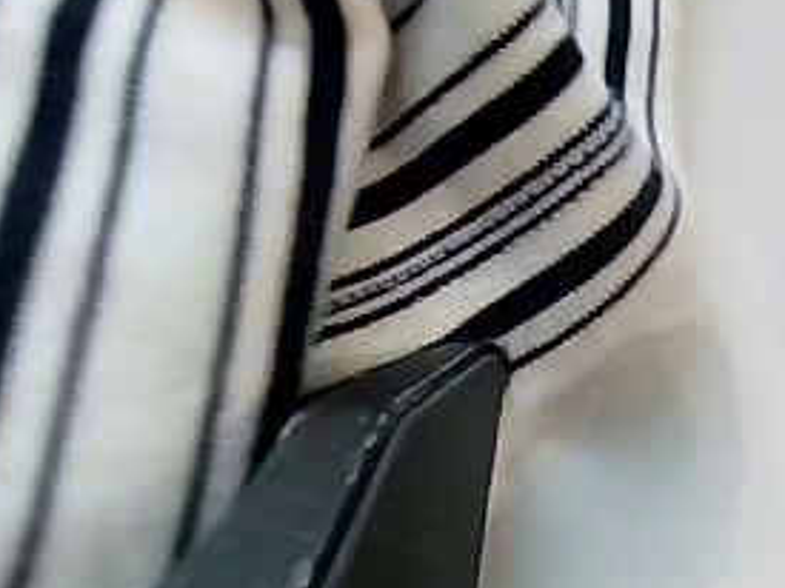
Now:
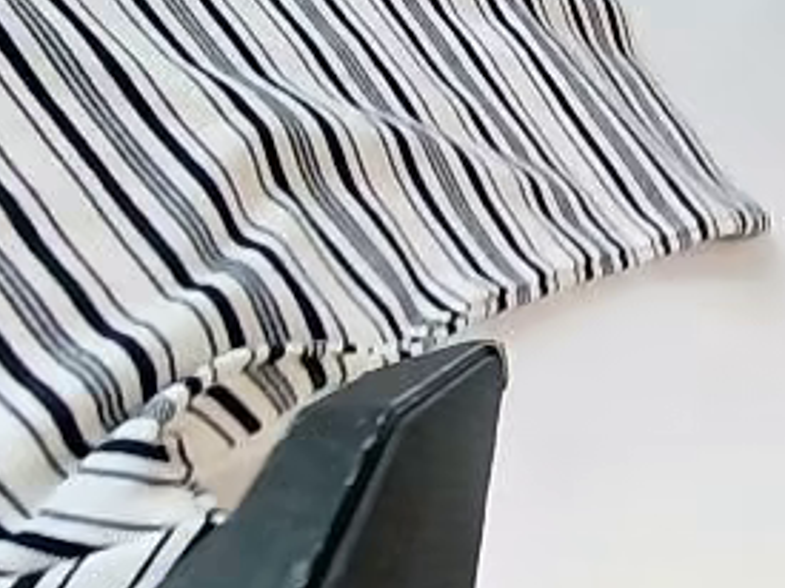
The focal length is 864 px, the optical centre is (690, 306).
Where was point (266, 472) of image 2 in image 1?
on the gripper
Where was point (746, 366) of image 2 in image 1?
out of view
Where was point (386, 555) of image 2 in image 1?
on the gripper
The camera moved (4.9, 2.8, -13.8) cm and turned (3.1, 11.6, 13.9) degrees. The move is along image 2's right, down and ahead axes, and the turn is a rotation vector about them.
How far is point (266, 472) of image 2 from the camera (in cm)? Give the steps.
In image 1: it moves with the camera, so can't triangulate
Depth ~ 7.0 cm
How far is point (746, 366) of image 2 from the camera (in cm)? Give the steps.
In image 1: out of view, so can't triangulate
Depth ~ 29.8 cm
